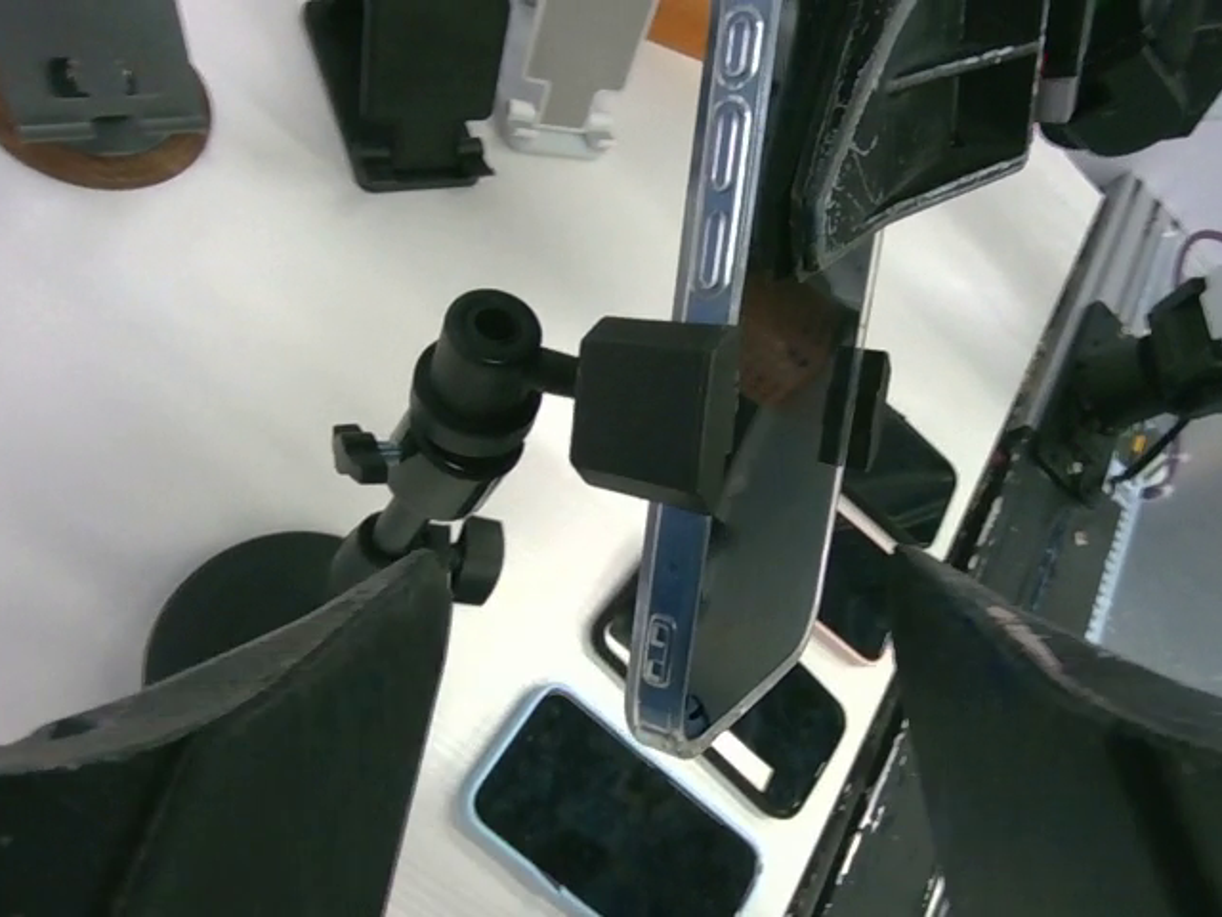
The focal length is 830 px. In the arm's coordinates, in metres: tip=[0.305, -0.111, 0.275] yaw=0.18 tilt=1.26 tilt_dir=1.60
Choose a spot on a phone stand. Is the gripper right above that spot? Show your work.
Phone stand: pixel (81, 75)
Going straight down, the gripper lands at: (423, 680)
Gap right in the image ~ -0.167 m
Gap up in the image ~ 0.229 m
Image right, in the arm's axes = (cos(yaw), sin(yaw)) = (cos(0.18), sin(0.18)) = (0.984, 0.179)
Image up, in the arm's axes = (-sin(yaw), cos(yaw)) = (-0.179, 0.984)
Move = gap right * image right + gap up * image up = -0.167 * (0.984, 0.179) + 0.229 * (-0.179, 0.984) = (-0.205, 0.195) m
Goal = tip + move = (0.305, -0.111) + (-0.205, 0.195) = (0.100, 0.084) m
Length of the move = sqrt((-0.205)**2 + 0.195**2) = 0.283 m
Lined up (within 0.02 m)? 0.283 >= 0.02, so no
